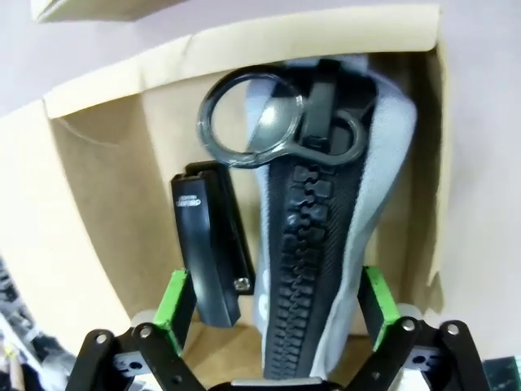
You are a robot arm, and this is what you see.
If this shot were printed on clear film and looked at from the back, would the grey zip pouch near (309, 243) appear on the left or right of the black stapler near (207, 243)?
left
If the arm reached for the image centre instead of the cardboard box near (97, 204), which way would it need to shift to reach the cardboard box near (97, 204), left or right?
left
If the image is split into two equal columns numbered 0 and 1 from the left, which holds the cardboard box near (97, 204), column 1 or column 0?
column 0
To drag the grey zip pouch near (309, 243) away from the black stapler near (207, 243), should I pull it rightward in the picture?
yes
If the camera fired its flash, would the grey zip pouch near (309, 243) catch less of that light than the black stapler near (207, 243)?
no
